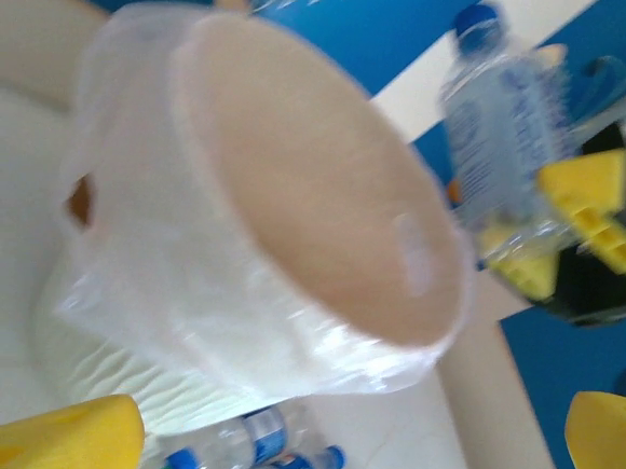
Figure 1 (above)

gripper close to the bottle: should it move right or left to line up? right
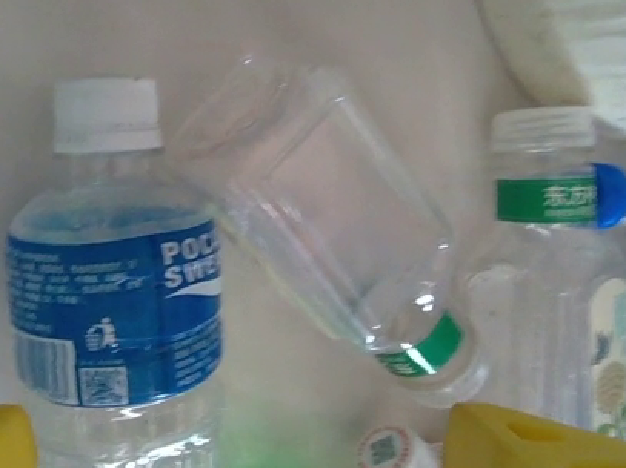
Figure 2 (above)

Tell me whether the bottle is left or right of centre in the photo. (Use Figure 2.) left
